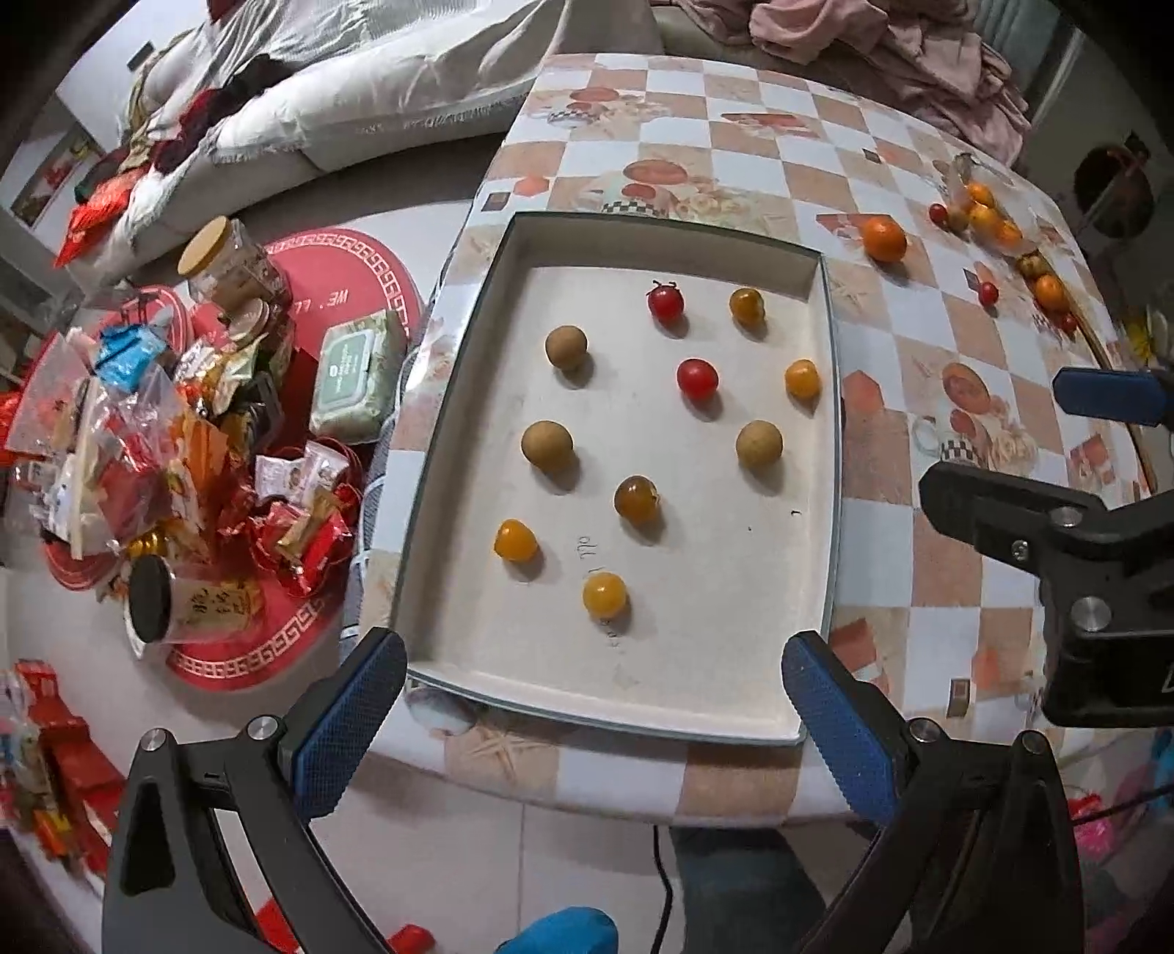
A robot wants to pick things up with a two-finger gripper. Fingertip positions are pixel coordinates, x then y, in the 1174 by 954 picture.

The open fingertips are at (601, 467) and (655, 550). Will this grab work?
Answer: Yes

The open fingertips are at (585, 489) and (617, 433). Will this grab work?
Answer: No

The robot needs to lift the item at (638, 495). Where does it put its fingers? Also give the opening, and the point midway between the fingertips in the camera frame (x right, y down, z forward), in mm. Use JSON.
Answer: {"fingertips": [[594, 499], [676, 508]], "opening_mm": 43, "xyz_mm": [22, 1, 236]}

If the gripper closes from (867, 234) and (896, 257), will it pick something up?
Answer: No

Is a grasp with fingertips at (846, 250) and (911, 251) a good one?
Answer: Yes

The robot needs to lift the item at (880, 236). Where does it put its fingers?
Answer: [[848, 227], [909, 271]]

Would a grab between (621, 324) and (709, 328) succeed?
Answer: No

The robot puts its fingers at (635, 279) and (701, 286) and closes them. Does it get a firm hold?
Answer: No

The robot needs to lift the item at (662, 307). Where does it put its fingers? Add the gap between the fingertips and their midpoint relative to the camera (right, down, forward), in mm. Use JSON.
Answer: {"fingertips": [[630, 306], [699, 316]], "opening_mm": 44, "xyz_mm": [46, -119, 263]}

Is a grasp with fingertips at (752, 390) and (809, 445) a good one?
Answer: No

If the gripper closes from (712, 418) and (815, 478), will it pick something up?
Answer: No

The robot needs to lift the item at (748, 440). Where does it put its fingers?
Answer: [[722, 424], [786, 478]]

